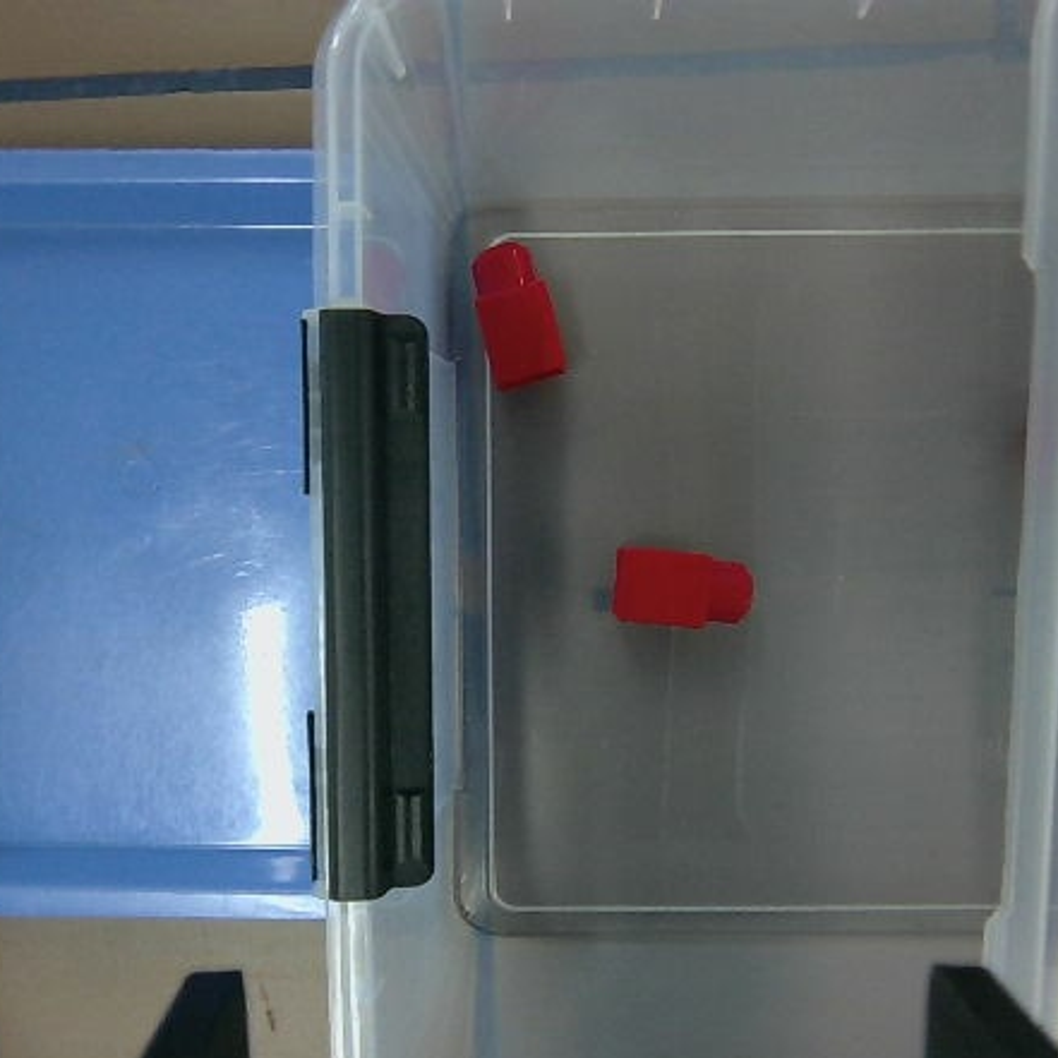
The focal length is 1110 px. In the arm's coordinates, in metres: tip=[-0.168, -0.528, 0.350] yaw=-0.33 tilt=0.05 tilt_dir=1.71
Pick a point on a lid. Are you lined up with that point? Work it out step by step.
Lid: at (65, 564)
Going straight down, the gripper lands at: (551, 658)
Error right in the picture ≈ -0.224 m
Error up in the picture ≈ 0.044 m
Picture right, in the arm's axes = (cos(yaw), sin(yaw)) = (cos(-0.33), sin(-0.33)) = (0.946, -0.324)
Picture up, in the arm's axes = (-sin(yaw), cos(yaw)) = (0.324, 0.946)
Move = error right × picture right + error up × picture up = -0.224 × (0.946, -0.324) + 0.044 × (0.324, 0.946) = (-0.198, 0.114) m
Target = tip + move = (-0.168, -0.528) + (-0.198, 0.114) = (-0.366, -0.414) m
Length of the move = √((-0.198)² + 0.114²) = 0.228 m
Lined up (within 0.02 m)? 0.228 ≥ 0.02, so no
